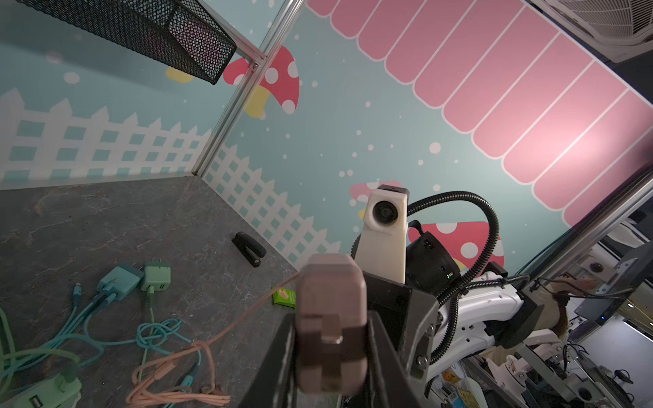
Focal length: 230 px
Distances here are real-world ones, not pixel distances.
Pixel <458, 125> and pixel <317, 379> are 0.728 m apart.
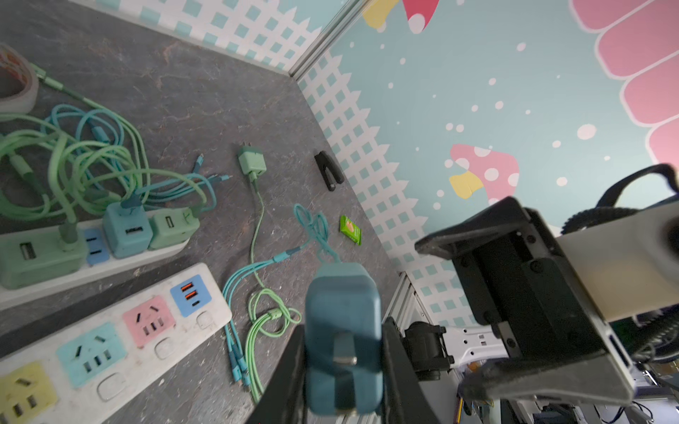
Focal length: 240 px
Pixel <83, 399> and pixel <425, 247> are 0.284 m apart.
